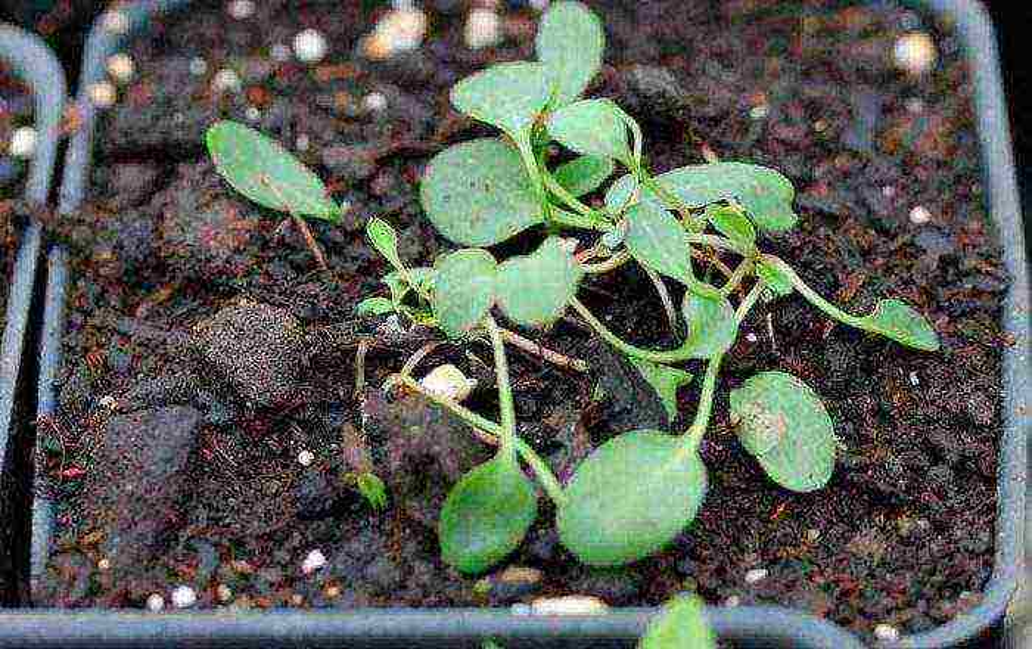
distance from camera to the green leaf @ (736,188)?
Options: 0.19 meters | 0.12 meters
0.19 meters

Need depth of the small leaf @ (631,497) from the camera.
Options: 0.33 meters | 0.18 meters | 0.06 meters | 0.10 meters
0.18 meters

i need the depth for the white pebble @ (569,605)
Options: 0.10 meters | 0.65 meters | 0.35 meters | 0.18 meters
0.18 meters

